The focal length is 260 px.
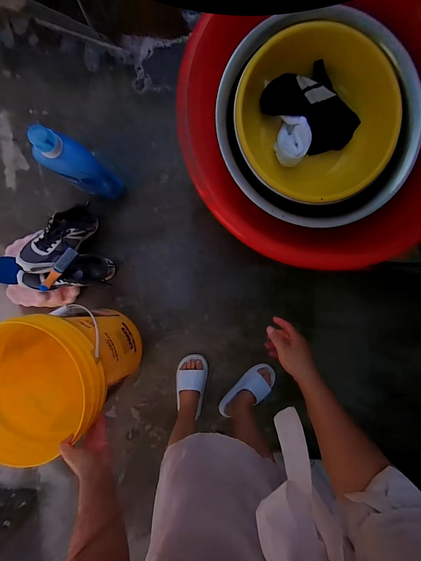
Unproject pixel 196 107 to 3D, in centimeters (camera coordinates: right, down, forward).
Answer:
(-2.9, -35.8, 54.8)

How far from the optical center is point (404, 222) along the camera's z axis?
1.875ft

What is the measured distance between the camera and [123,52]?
88.7 centimetres

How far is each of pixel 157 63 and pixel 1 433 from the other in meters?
1.178

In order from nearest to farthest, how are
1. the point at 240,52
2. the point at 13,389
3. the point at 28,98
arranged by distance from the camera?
the point at 240,52 → the point at 13,389 → the point at 28,98

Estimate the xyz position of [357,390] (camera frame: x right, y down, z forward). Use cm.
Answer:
(57.4, 43.1, 100.1)

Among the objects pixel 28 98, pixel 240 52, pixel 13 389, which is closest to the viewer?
pixel 240 52

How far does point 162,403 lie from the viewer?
0.995 meters

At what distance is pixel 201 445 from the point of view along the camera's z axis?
0.648m

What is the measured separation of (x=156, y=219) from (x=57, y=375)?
0.582 metres

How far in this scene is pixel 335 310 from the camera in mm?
1037

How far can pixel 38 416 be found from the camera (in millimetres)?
645

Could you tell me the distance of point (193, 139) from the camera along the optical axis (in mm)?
543

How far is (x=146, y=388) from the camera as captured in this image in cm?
98.1

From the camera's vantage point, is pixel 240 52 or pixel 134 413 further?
pixel 134 413

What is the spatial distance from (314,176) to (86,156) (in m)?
0.620

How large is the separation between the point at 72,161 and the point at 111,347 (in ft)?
1.680

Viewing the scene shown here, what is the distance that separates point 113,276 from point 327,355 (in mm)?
913

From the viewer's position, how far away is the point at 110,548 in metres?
0.365

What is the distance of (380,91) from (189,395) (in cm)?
101.7

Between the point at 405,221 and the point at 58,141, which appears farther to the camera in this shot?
the point at 58,141

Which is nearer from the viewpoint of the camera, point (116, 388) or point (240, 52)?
point (240, 52)

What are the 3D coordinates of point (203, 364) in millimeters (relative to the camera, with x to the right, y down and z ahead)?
(-29, 320, 962)
